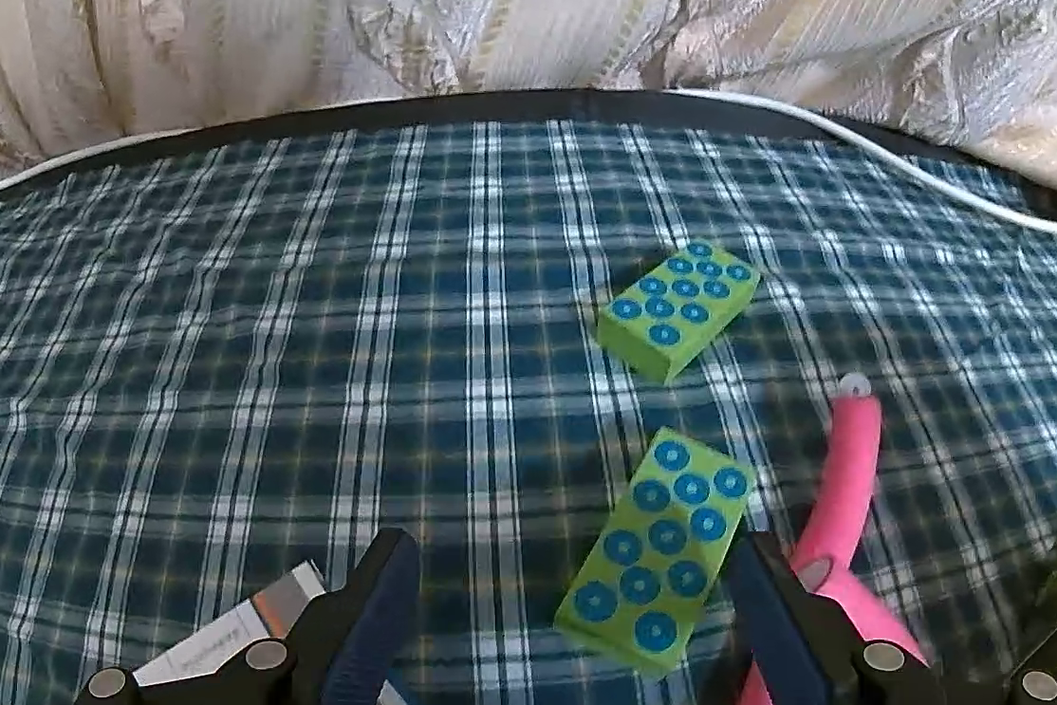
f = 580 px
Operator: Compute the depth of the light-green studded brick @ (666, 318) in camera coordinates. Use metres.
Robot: Maybe 0.19 m.
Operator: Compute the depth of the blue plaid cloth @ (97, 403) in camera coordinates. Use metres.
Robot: Maybe 0.16 m.
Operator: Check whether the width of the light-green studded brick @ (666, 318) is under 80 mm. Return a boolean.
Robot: true
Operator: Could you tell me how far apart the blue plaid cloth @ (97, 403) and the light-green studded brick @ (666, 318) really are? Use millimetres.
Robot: Approximately 205 mm.
